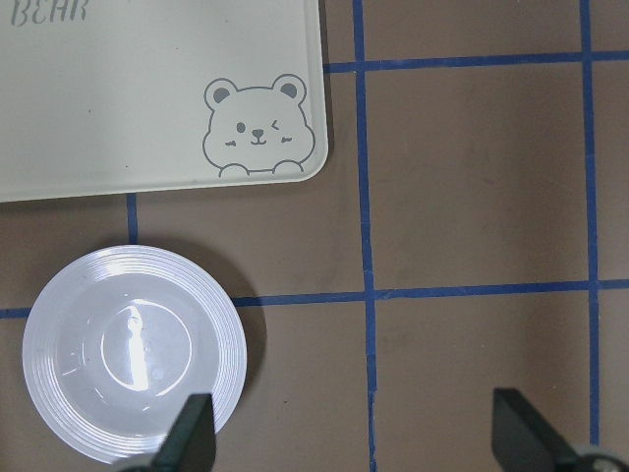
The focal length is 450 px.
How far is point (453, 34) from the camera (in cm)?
47.0
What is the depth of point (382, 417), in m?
0.485
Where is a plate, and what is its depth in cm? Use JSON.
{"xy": [132, 331], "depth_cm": 47.5}
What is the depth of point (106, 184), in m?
0.472
